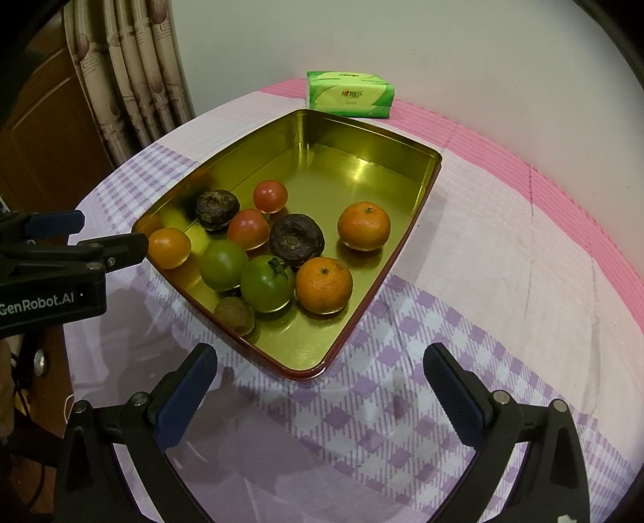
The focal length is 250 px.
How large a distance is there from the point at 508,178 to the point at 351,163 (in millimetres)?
249

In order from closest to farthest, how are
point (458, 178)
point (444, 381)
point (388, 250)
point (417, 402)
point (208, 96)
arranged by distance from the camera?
point (444, 381), point (417, 402), point (388, 250), point (458, 178), point (208, 96)

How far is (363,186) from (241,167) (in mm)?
125

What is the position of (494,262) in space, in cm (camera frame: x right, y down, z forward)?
(16.6, -1.1, 19.4)

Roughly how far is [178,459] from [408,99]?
61.4 cm

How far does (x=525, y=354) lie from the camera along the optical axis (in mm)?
147

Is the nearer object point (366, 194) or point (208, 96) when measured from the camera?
point (366, 194)

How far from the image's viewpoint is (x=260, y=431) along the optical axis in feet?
0.42

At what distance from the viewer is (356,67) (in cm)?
39.2

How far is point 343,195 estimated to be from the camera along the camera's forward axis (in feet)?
0.76

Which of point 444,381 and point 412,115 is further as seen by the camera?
point 412,115

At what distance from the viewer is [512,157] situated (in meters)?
0.31

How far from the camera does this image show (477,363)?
14.7cm

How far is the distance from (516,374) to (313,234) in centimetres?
19.6

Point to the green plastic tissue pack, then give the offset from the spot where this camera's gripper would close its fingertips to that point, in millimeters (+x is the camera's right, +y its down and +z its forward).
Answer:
[349,95], offset (43, -306, 172)

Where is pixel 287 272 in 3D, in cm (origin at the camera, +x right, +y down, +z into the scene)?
(-2.0, -0.1, 15.1)

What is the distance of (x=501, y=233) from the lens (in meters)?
0.21

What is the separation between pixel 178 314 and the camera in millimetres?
168
